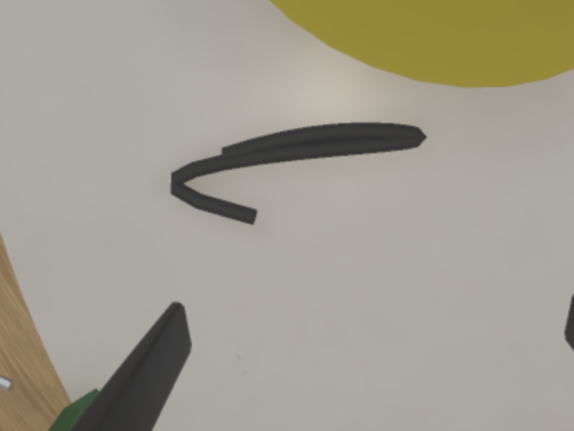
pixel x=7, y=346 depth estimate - 24.6 centimetres.
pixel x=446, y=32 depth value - 14.6 centimetres.
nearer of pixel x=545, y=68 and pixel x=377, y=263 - Pixel x=545, y=68.
